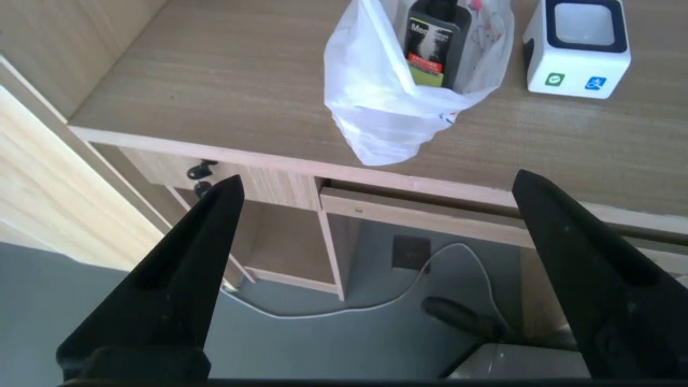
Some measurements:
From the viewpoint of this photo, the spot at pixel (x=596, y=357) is 3.4 inches away.
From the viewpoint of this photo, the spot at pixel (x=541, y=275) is 35.1 inches away.
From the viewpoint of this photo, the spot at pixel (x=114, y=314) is 2.9 inches away.
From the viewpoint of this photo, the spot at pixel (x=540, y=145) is 15.6 inches away.
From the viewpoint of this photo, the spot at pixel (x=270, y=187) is 19.7 inches away.
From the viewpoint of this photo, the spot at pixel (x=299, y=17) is 21.4 inches away.
